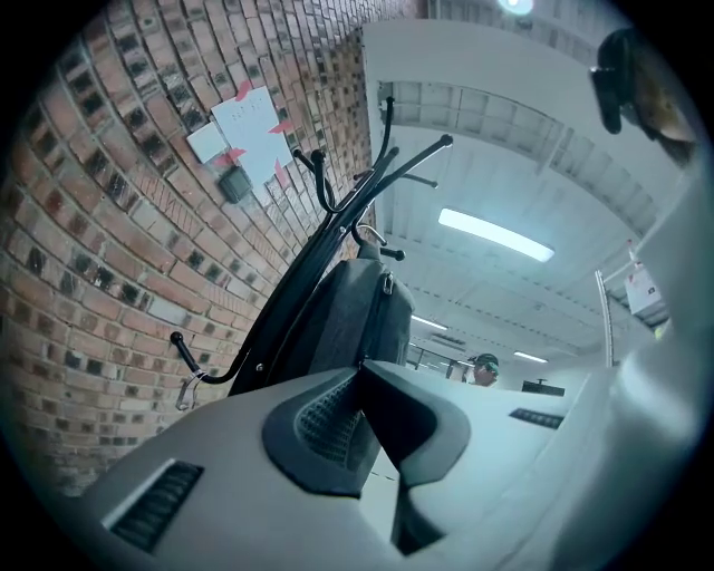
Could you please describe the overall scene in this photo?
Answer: This is a wide, fisheye view of an indoor space with a brick wall on the left and a white ceiling with bright lights. A black rack with several curved hooks stands near the wall with a dark bag hanging on it, and parts of a pale gripper fill the foreground. A person wearing a cap is partly visible in the background.
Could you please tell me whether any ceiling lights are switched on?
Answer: Yes, there are ceiling lights switched on.
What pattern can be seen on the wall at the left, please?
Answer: A brick pattern
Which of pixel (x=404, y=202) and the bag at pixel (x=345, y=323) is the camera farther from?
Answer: pixel (x=404, y=202)
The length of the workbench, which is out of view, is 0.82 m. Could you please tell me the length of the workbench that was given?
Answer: The workbench's given length is 0.82 m.
